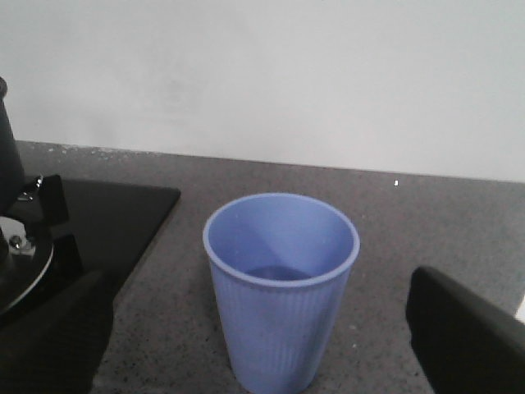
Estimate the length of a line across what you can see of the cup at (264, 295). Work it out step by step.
True size ≈ 7.0 cm
Edges: (218, 306), (347, 278)
Apparent size = sqrt((347 - 218)^2 + (306 - 278)^2) = 132 px
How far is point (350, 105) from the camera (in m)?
0.497
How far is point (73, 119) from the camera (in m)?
0.543
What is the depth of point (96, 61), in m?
0.498
